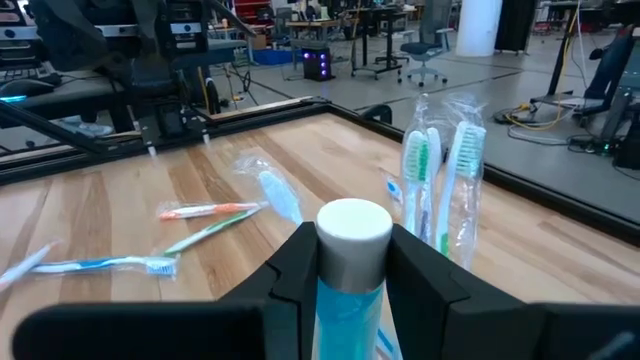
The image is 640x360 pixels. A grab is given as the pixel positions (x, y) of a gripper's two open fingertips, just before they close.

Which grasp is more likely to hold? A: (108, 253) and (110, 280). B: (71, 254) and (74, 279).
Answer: A

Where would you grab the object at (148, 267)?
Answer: [[110, 276], [126, 255]]

